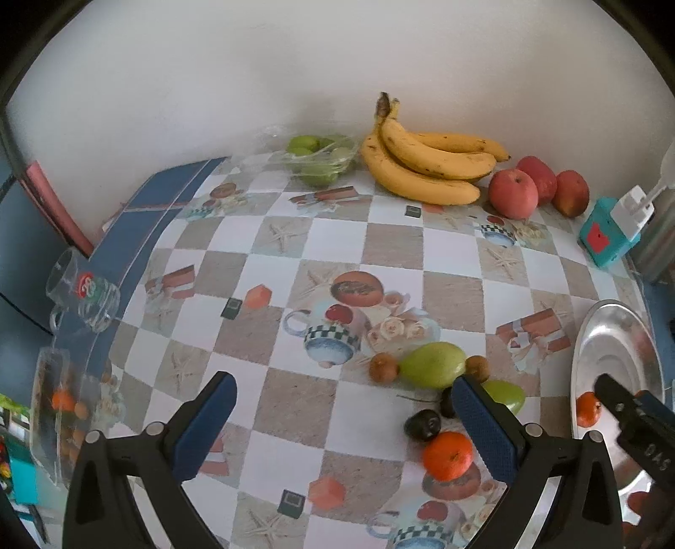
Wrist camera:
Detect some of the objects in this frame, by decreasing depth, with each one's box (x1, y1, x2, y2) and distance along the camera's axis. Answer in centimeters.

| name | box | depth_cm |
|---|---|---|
| green apple | [286, 135, 321, 152] | 36.5 |
| green apple | [300, 164, 339, 188] | 32.5 |
| clear plastic container | [231, 122, 362, 189] | 31.9 |
| yellow banana bunch | [361, 93, 480, 205] | 30.3 |
| yellow banana bunch | [381, 99, 496, 179] | 27.7 |
| red apple | [516, 156, 558, 206] | 26.9 |
| red apple | [488, 169, 538, 219] | 25.9 |
| small brown round fruit | [369, 353, 399, 383] | 19.8 |
| small brown round fruit | [465, 355, 490, 383] | 18.8 |
| green pear | [399, 342, 467, 389] | 18.3 |
| green pear | [482, 380, 525, 415] | 16.4 |

